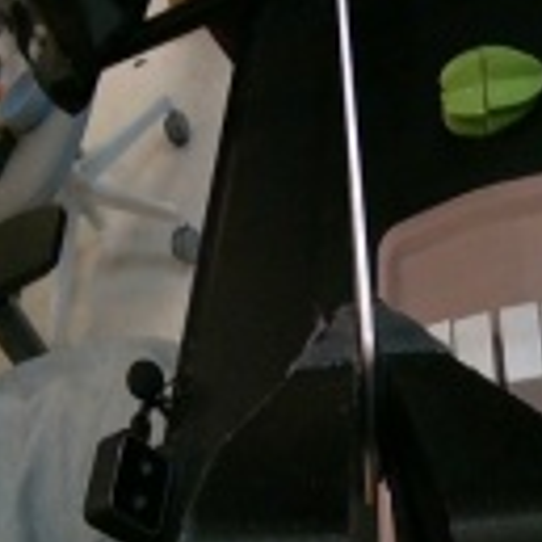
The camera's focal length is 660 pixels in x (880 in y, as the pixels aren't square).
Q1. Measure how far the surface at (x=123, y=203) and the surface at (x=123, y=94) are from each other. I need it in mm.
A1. 406 millimeters or so.

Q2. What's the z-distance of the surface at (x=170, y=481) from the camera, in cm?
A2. Looks like 43.6 centimeters.

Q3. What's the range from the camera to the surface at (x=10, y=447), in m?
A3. Its depth is about 0.634 meters.

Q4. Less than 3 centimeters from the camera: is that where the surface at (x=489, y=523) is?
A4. no

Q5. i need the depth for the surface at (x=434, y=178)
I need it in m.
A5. Close to 0.459 meters.

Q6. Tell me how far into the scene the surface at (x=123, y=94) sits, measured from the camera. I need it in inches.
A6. About 65.6 inches from the camera.

